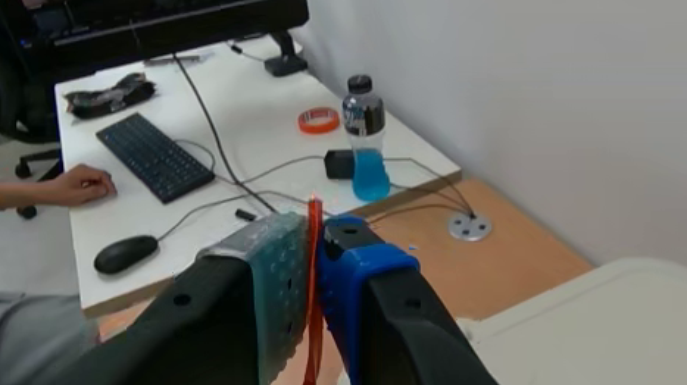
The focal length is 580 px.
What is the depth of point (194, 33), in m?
1.271
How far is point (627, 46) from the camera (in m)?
0.674
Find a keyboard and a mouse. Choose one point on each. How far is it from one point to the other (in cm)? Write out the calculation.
Keyboard: at (141, 146), depth ≈ 127.9 cm
Mouse: at (128, 252), depth ≈ 96.4 cm
Offset in the image plane ≈ 24.3 cm
Depth offset = 127.9 - 96.4 = 31.5 cm
Distance = sqrt(offset in the image plane^2 + depth offset^2) = sqrt(24.3^2 + 31.5^2) = 39.8 cm
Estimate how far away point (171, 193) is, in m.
1.116
